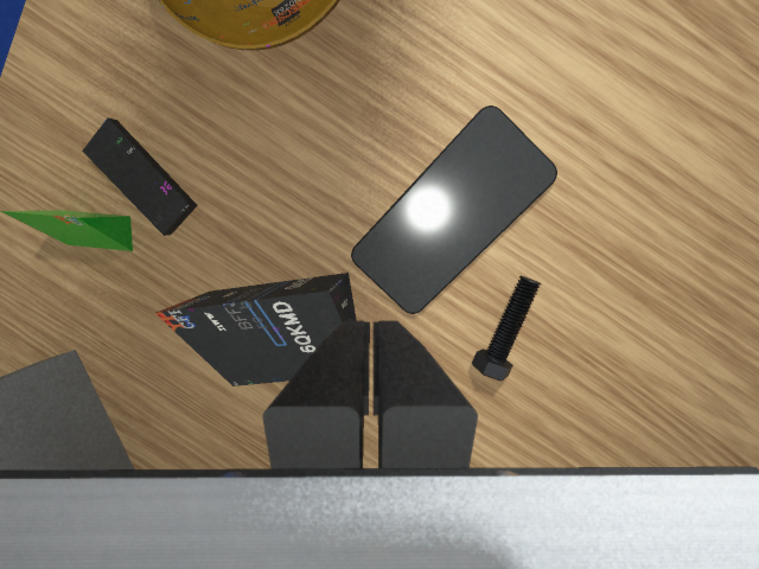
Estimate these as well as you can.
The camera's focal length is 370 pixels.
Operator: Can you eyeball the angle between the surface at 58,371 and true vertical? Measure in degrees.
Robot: 0
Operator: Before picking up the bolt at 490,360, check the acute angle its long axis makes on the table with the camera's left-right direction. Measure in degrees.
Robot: 71
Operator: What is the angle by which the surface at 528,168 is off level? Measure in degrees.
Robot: 0
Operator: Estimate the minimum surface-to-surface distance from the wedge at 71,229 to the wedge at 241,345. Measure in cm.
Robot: 7.1
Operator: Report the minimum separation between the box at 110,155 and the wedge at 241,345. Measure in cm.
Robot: 5.3
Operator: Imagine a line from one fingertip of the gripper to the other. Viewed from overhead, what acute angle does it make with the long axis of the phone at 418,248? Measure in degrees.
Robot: 47
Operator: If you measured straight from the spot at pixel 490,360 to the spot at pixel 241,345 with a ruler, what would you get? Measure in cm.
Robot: 18.1
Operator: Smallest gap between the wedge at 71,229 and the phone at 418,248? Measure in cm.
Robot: 18.2
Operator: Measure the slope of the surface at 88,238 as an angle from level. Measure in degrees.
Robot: 59
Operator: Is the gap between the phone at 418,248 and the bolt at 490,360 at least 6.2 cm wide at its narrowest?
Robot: No
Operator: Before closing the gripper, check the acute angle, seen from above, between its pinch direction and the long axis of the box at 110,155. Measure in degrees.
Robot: 47
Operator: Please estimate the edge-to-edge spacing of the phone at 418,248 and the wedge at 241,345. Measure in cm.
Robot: 1.0
